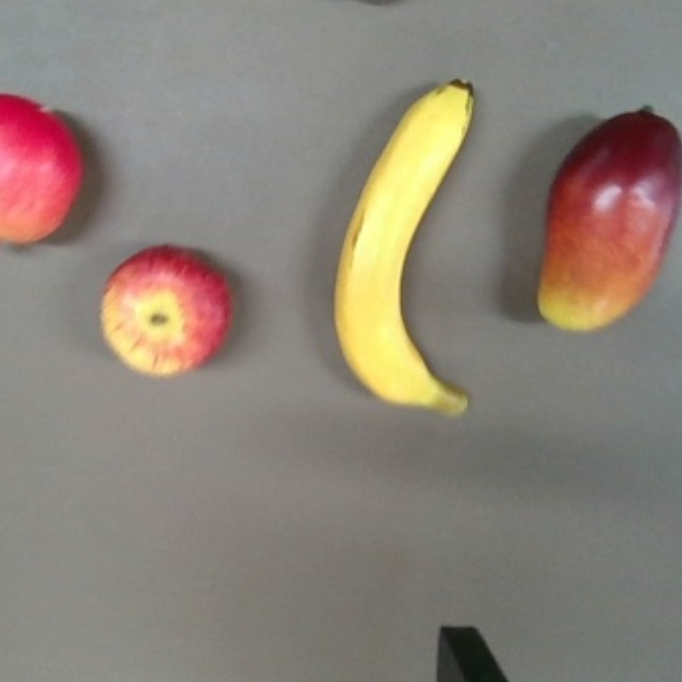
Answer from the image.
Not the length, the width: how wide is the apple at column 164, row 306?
71 millimeters
